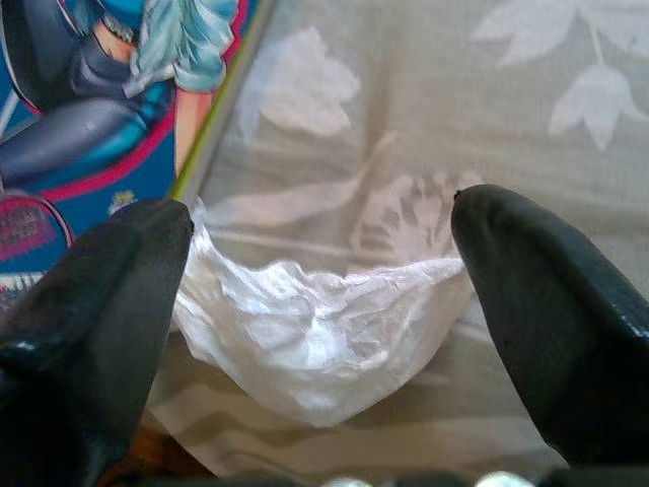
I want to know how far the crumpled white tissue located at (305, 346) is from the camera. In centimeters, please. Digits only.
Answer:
11.2
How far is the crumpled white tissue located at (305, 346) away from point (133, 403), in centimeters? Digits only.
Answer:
5.0
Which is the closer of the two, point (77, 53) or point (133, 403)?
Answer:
point (133, 403)
